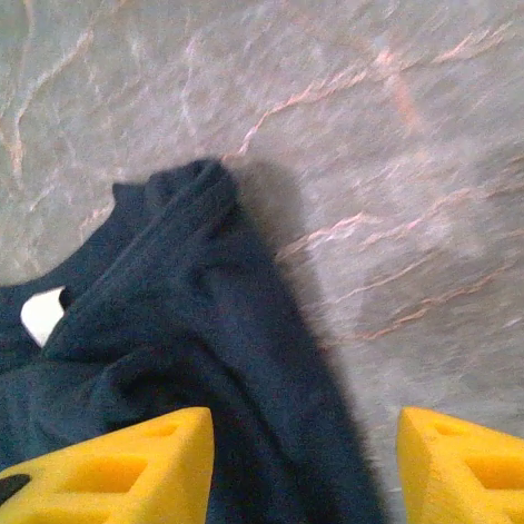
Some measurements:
### If I add a logo on one half, which half keeps it off the part of the smooth navy cloth at (181, 317), left or right?
a) left
b) right
b)

### Of left or right, which half of the picture lacks the part of the smooth navy cloth at (181, 317)?
a) right
b) left
a)

